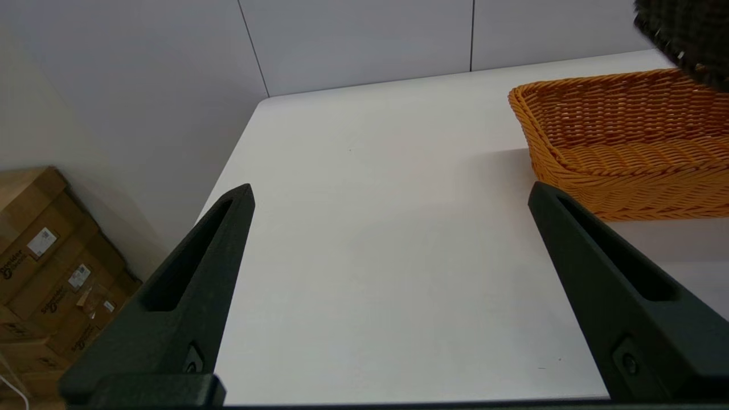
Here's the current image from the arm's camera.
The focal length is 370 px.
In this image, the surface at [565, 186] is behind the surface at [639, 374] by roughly 9.6 in.
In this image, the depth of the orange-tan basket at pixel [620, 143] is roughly 18.0 in.
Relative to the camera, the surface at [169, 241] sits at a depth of 40.2 in.
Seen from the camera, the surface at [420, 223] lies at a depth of 16.3 in.
